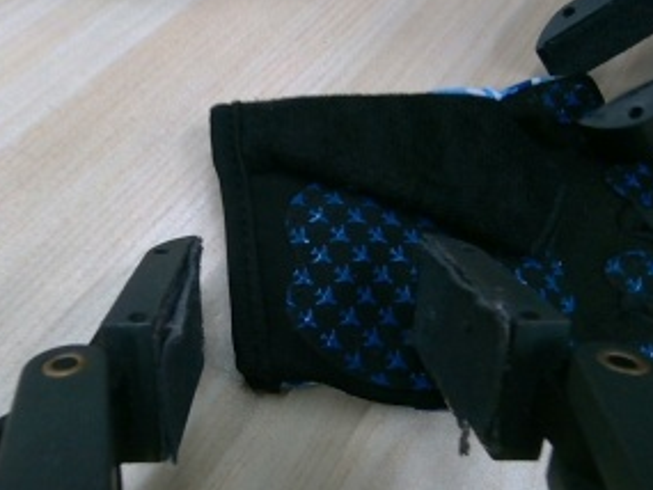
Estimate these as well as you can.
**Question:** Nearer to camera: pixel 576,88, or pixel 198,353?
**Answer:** Pixel 198,353

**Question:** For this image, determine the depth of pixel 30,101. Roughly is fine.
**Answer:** About 5in

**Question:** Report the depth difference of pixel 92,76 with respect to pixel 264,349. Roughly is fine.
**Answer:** About 1in

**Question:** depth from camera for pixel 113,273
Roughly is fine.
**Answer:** About 4in

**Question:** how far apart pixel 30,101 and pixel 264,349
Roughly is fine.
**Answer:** About 4in

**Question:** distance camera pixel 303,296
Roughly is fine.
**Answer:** About 4in

